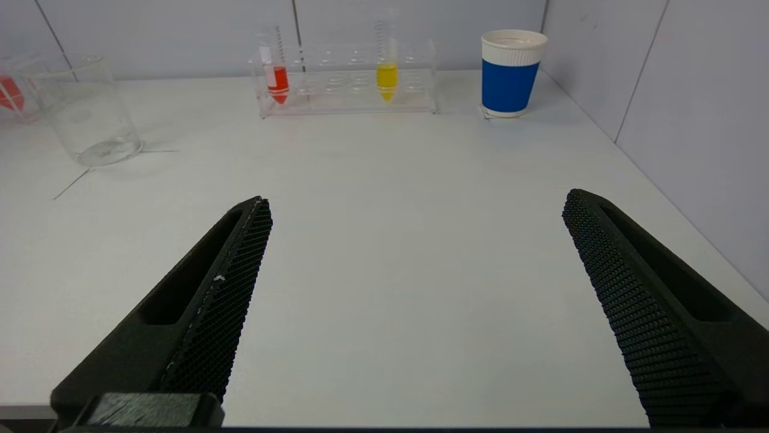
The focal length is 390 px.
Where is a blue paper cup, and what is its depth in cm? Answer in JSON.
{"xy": [513, 47], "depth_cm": 43.9}
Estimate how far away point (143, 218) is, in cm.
35.8
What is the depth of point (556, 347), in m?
0.239
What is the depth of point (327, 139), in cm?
47.2
